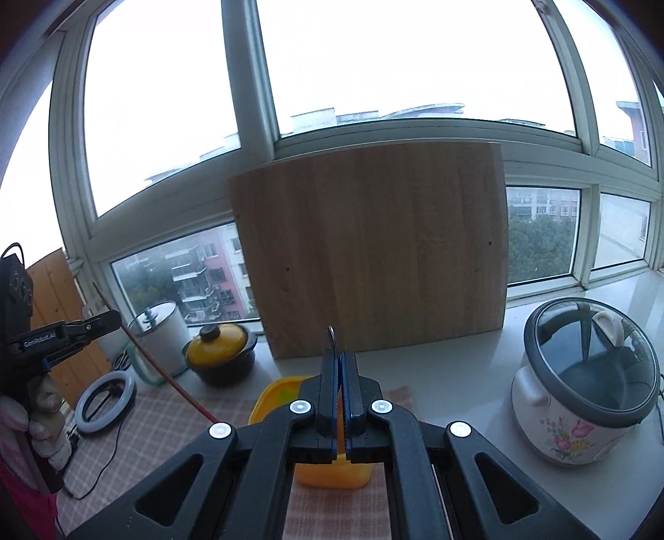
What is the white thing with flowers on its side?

It's a cooking pot with a clear glass lid.

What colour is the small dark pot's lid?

Yellow

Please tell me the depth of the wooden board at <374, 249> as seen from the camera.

47.1cm

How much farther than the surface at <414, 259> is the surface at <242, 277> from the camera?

19.4cm

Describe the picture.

A dark gripper points at a counter by large windows, with pots, a yellow container, a checked cloth and a big wooden board leaning against the glass.

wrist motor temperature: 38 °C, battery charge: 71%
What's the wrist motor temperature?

38 °C

